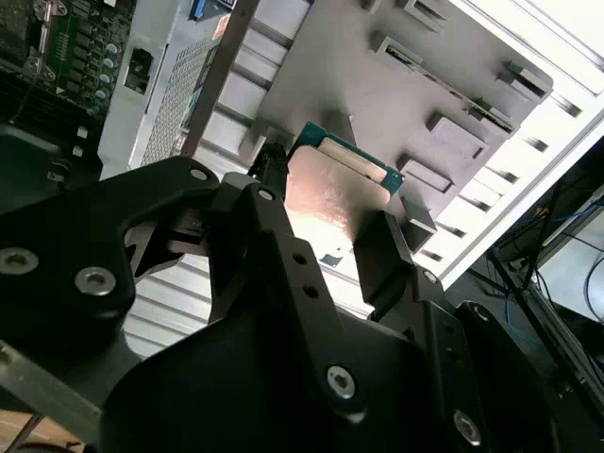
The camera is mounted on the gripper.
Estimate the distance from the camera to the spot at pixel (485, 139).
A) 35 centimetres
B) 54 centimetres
A
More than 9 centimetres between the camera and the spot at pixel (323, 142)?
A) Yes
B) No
A
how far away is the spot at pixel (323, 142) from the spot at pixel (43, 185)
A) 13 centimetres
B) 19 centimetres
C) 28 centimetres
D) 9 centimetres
C
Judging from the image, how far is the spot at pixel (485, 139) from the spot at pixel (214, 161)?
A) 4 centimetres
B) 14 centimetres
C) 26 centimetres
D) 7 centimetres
C
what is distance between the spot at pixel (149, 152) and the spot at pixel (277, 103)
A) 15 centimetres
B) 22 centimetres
A
